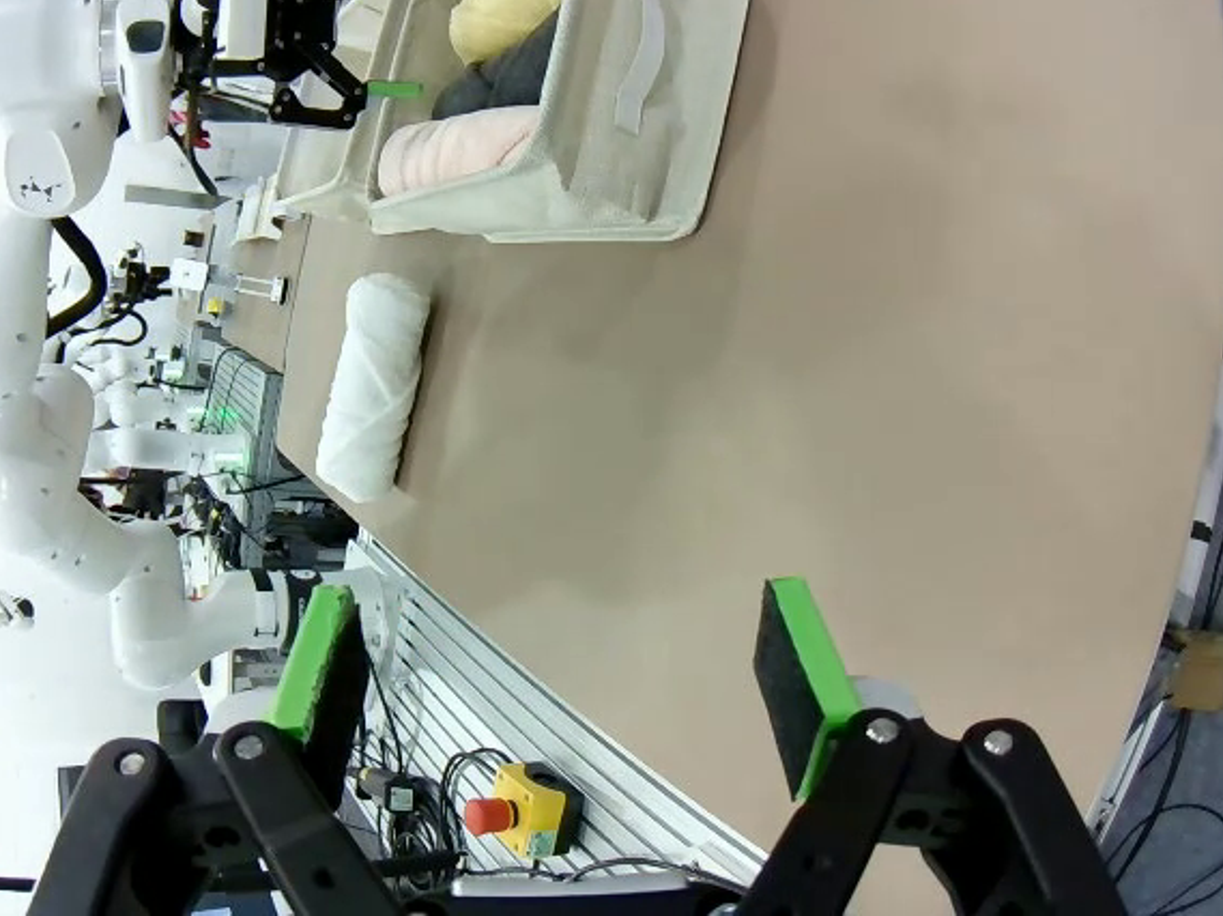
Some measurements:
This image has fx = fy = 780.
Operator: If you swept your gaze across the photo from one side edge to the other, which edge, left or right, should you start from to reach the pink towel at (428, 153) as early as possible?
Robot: left
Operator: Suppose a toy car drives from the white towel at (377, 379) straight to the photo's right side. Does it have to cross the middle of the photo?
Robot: yes
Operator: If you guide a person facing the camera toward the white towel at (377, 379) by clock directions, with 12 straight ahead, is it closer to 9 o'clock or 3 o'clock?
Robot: 3 o'clock
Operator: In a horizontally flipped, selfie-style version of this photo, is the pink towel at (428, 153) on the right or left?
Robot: right
